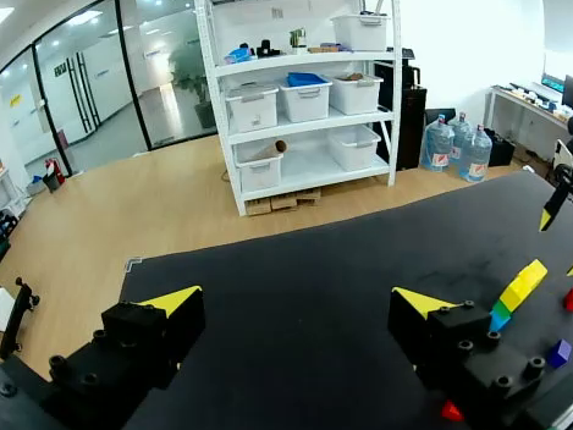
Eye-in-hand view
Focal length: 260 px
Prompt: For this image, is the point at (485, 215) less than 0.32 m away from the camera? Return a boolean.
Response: false

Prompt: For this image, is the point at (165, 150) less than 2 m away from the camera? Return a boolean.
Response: false

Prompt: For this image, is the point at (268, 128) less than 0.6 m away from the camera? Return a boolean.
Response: false

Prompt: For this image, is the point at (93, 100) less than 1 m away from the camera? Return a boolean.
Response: false

